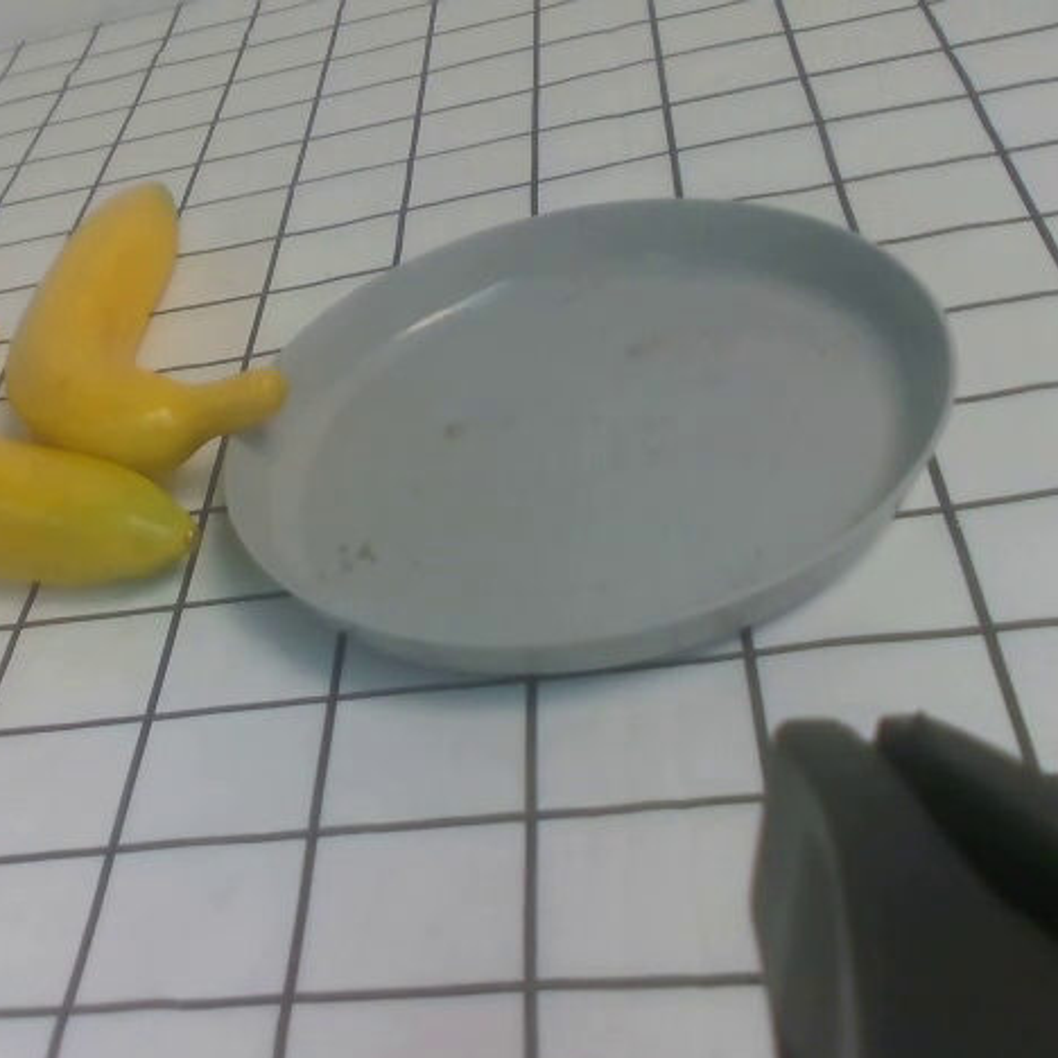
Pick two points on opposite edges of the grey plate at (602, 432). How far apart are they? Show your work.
Physical span ≈ 18.6 cm
Edges: (226, 504), (951, 373)
Span in pixels = √((951 - 226)² + (504 - 373)²) = 737 px
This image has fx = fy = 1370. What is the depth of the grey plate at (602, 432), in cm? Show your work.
Distance = focal length × physical span / span in pixels = 1370 × 18.6 / 737 = 34.6 cm
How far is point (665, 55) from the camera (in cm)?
54.2
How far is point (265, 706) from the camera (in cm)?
34.0
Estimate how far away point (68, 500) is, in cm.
37.4
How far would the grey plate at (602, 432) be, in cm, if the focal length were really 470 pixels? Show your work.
Distance = focal length × physical span / span in pixels = 470 × 18.6 / 737 = 11.9 cm
